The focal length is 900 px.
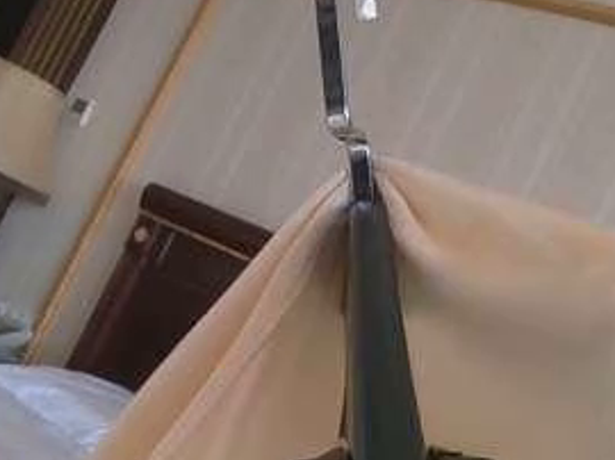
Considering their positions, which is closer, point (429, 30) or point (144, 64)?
point (429, 30)

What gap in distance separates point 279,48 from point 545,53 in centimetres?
76.2

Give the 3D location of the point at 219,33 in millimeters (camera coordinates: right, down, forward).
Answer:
(-254, -574, 2671)

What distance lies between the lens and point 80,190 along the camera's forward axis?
2729mm

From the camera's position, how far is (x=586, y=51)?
2097 mm

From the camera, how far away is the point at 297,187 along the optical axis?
235.3cm

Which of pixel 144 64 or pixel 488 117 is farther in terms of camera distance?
pixel 144 64

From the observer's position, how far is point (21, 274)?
8.939ft

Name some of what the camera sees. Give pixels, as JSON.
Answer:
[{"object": "hanger", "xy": [381, 374]}]

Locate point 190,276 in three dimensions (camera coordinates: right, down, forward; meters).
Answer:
(-0.303, 0.124, 2.349)

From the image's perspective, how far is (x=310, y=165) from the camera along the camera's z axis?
92.50 inches

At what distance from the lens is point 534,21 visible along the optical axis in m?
2.19

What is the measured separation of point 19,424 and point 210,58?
139.5 cm

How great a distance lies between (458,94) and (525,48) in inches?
7.47

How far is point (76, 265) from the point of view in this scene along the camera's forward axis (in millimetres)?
2613

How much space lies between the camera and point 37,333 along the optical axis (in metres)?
2.58

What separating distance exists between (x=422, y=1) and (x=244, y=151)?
2.020ft
